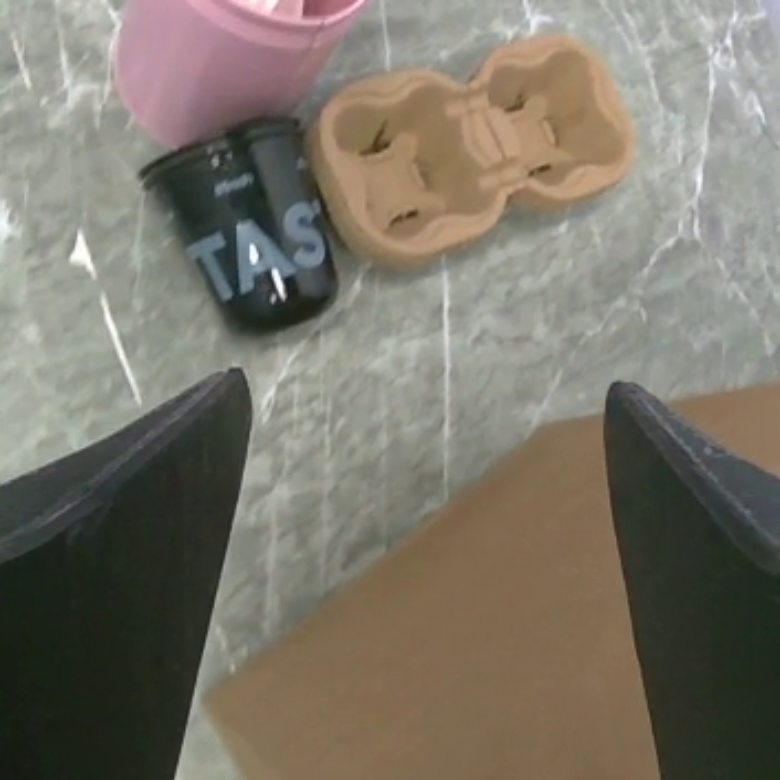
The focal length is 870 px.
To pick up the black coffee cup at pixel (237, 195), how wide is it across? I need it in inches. 2.8 in
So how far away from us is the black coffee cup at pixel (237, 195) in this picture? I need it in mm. Around 420 mm.
